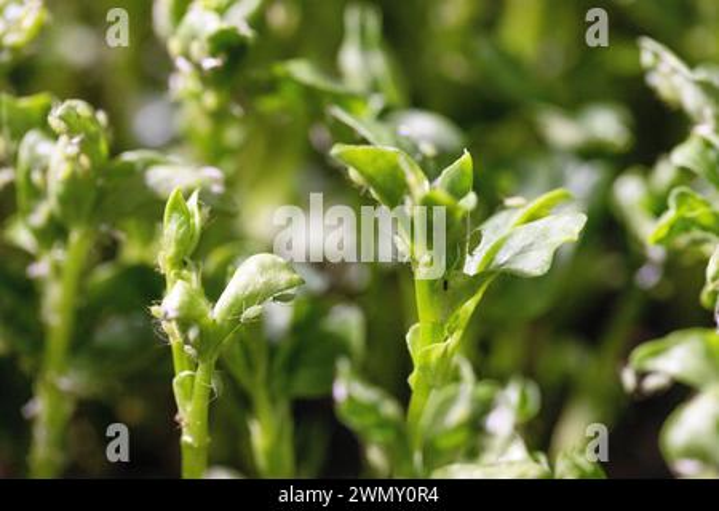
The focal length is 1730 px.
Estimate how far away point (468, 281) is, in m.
0.373
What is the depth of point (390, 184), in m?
0.369
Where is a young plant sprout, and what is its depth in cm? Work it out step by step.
Position in the image: (444, 294)
Opposite edges: (406, 473), (470, 157)
Size in pixels = √((470 - 406)² + (473 - 157)²) = 322 px
Physical size ≈ 6.9 cm
Distance from the camera = focal length × physical size / size in pixels = 1730 × 6.9 / 322 = 37.1 cm
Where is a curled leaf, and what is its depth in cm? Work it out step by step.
Position in the image: (254, 288)
Opposite edges: (213, 315), (289, 264)
Size in pixels = √((289 - 213)² + (315 - 264)²) = 92 px
Physical size ≈ 1.9 cm
Distance from the camera = focal length × physical size / size in pixels = 1730 × 1.9 / 92 = 35.7 cm
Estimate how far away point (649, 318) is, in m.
0.569
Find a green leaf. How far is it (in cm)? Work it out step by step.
Position in the image: (524, 238)
Opposite edges: (465, 269), (580, 213)
Size in pixels = √((580 - 465)² + (269 - 213)²) = 128 px
Physical size ≈ 2.7 cm
Distance from the camera = focal length × physical size / size in pixels = 1730 × 2.7 / 128 = 36.5 cm
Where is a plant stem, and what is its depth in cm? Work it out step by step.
Position in the image: (56, 360)
Opposite edges: (43, 475), (75, 229)
Size in pixels = √((75 - 43)² + (475 - 229)²) = 248 px
Physical size ≈ 6.3 cm
Distance from the camera = focal length × physical size / size in pixels = 1730 × 6.3 / 248 = 43.9 cm
